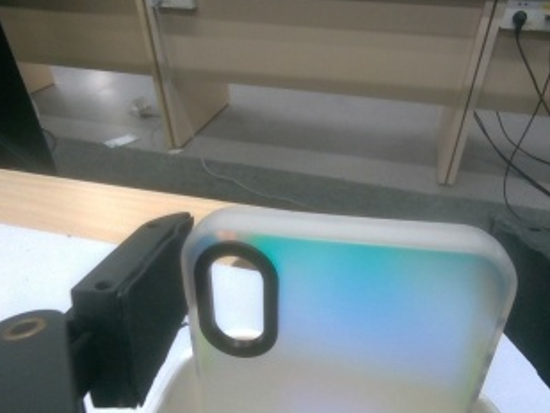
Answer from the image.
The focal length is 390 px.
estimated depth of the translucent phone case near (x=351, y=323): 7.5 cm.
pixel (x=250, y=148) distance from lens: 179.2 cm.
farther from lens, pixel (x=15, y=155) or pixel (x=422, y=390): Pixel (x=15, y=155).
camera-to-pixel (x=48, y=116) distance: 212.8 cm.
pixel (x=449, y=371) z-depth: 7.8 cm.
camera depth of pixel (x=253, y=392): 8.5 cm.
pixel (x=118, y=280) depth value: 6.9 cm.
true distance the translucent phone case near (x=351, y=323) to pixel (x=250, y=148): 174.5 cm.
